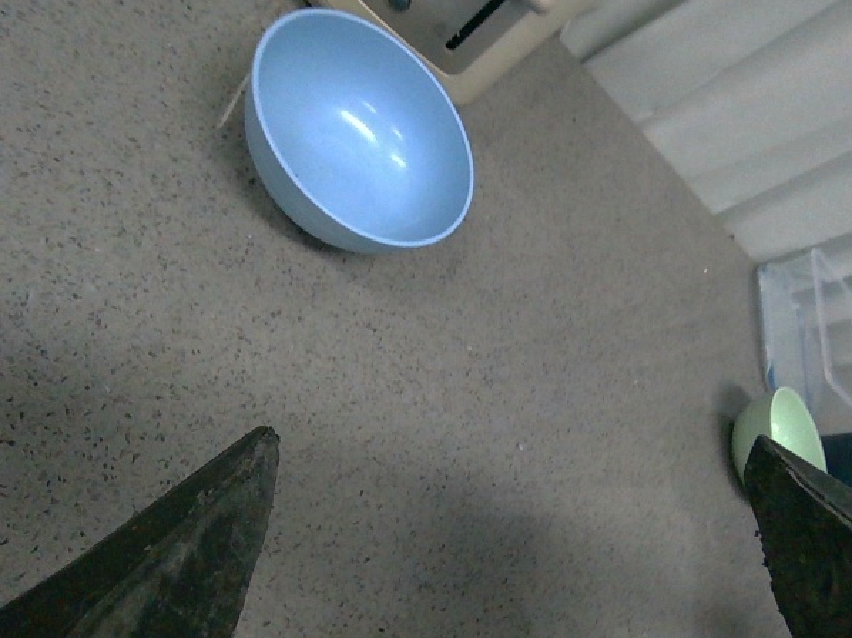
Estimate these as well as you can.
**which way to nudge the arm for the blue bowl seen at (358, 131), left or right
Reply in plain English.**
Going by the photo, left.

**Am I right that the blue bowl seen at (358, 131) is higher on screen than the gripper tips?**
Yes.

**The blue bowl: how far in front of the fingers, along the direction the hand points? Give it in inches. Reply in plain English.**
11.5 inches more.

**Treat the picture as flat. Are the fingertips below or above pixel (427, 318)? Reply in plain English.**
The fingertips appear below pixel (427, 318) in the picture.

